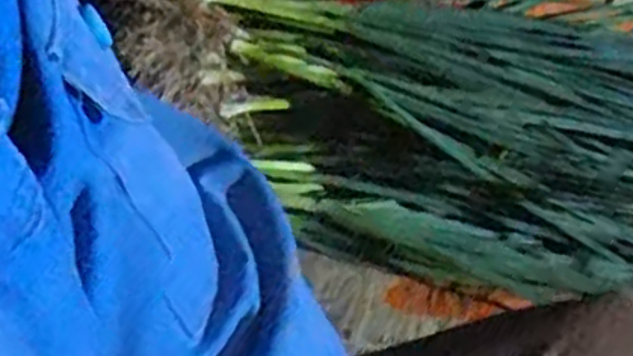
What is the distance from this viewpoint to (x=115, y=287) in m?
0.308

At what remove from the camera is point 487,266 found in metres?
0.884

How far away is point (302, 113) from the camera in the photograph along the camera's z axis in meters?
0.928

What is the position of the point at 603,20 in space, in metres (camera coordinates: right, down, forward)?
(0.308, -0.170, 0.965)

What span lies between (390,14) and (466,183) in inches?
8.32

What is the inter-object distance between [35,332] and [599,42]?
2.618 feet

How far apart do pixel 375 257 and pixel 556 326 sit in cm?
48.1

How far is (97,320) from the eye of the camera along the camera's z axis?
30.6cm

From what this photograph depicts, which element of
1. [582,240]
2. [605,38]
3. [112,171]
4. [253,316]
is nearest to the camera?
[112,171]

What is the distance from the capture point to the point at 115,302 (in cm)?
31.1

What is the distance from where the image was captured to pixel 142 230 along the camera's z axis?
1.024 feet

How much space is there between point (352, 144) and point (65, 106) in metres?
0.655

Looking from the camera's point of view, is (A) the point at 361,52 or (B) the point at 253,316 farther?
(A) the point at 361,52

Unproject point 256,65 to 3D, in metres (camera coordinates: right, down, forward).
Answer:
(-0.060, -0.113, 0.933)

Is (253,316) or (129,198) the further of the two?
(253,316)

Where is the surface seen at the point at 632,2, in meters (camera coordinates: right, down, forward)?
(0.350, -0.195, 0.993)

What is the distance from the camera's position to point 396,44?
3.073ft

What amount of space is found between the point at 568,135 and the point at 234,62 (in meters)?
0.339

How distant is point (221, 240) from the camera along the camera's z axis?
38.8 cm

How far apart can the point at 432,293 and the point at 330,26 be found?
0.948 ft

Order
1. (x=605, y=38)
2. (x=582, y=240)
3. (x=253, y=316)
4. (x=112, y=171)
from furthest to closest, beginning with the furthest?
(x=605, y=38), (x=582, y=240), (x=253, y=316), (x=112, y=171)

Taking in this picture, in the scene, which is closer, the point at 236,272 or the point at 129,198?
the point at 129,198

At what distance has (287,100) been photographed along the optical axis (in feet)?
3.054
